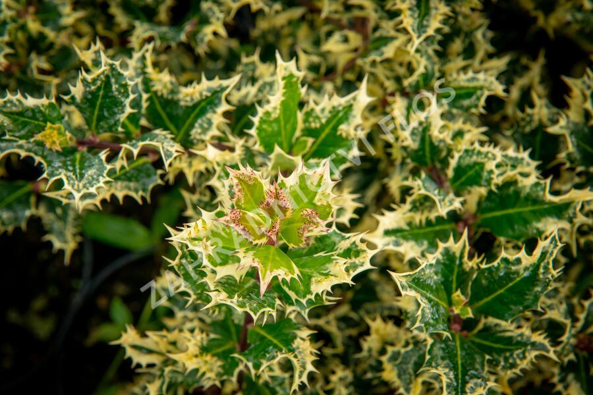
Q1. what is distance of the central leaf rosette at (263, 223) to the camera
Use meters.
A1. 0.236m

Q2. what is distance of the small green leaf at (116, 231) to the camera
Use meters.
A2. 0.406m

Q3. what is distance of the spiny leaf at (280, 109) to the camera
Use meters.
A3. 0.276m

Q4. what is distance of point (217, 260) to the camera
Use meters.
A4. 0.235m

Q5. what is distance of point (254, 209) to the camera
Use meters.
A5. 0.238m

